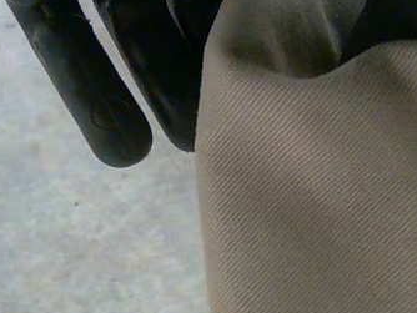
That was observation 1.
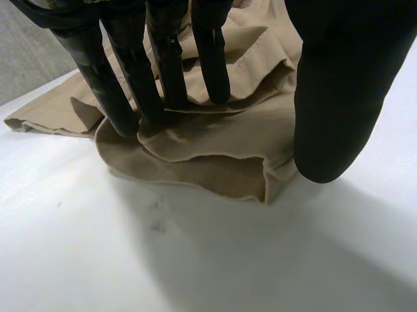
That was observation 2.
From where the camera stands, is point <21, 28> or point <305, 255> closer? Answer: Point <305, 255>.
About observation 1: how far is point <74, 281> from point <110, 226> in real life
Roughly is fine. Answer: Approx. 8 centimeters.
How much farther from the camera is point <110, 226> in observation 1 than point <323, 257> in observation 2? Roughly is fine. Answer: 54 centimeters.
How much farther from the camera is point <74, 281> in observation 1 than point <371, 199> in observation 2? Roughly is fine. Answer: 51 centimeters.
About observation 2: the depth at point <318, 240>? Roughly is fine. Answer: Approx. 11 centimeters.
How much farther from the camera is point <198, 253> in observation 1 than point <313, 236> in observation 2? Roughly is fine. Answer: 55 centimeters.
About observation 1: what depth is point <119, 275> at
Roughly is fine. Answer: Approx. 64 centimeters.
